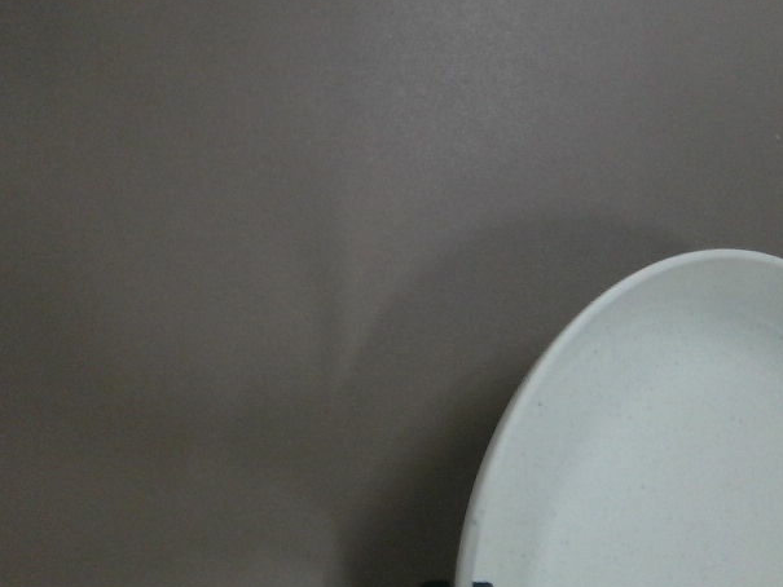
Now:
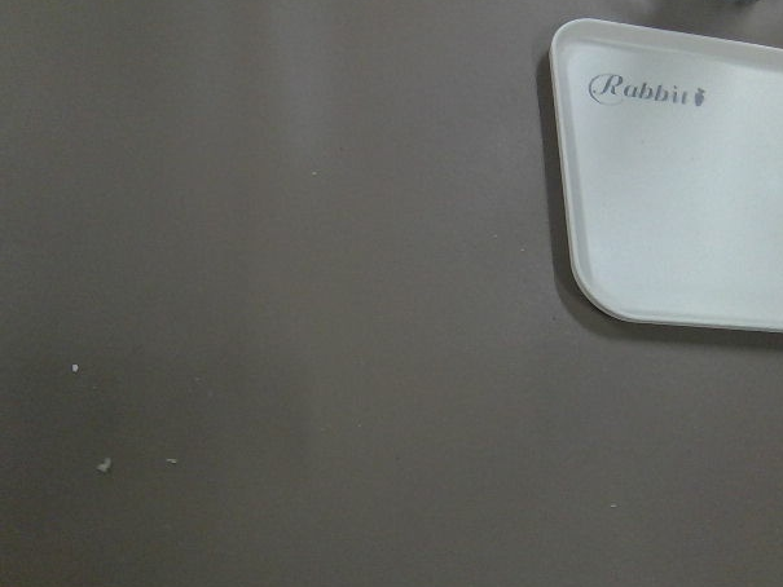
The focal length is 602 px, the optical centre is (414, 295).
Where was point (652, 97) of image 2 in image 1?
out of view
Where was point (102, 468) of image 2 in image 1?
out of view
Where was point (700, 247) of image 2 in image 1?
out of view
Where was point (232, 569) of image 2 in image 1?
out of view
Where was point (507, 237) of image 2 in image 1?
out of view
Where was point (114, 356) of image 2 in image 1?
out of view
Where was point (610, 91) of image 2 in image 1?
out of view
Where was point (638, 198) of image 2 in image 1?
out of view
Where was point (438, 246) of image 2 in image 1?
out of view
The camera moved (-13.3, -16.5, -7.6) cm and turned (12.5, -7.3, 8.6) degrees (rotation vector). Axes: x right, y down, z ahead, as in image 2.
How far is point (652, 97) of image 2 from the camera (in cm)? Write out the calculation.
Match in image 1: out of view, so can't triangulate
Estimated depth ≈ 41.3 cm
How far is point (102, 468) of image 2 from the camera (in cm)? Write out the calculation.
Match in image 1: out of view, so can't triangulate
Estimated depth ≈ 26.9 cm
